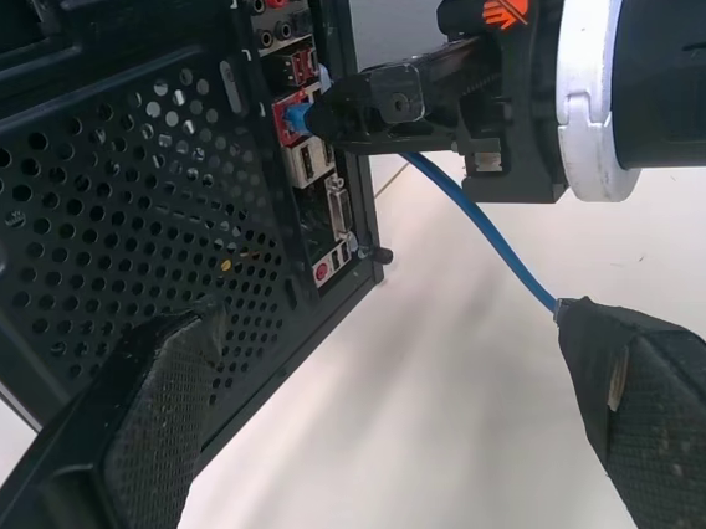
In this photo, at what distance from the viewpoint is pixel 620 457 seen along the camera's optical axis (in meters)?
0.076

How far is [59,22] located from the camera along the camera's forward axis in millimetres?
129

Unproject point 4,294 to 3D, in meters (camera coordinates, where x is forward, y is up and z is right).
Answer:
(0.138, -0.009, -0.099)

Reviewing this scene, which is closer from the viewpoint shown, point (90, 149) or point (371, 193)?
point (90, 149)

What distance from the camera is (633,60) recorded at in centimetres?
10.7

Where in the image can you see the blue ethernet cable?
(489, 232)

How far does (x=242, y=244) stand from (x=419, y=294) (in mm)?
128

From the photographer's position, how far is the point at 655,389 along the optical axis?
0.224ft

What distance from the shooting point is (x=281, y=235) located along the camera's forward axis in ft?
0.742

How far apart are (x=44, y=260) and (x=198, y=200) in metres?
0.057

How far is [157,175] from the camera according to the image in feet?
0.549

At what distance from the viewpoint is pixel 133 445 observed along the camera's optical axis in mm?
62

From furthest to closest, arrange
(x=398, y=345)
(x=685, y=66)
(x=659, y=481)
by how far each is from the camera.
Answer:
(x=398, y=345)
(x=685, y=66)
(x=659, y=481)

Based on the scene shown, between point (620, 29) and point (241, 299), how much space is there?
168 mm

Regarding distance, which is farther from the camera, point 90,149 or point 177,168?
point 177,168

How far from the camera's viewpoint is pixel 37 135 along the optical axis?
134 millimetres

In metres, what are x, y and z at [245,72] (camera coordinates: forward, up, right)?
(0.185, 0.072, -0.040)
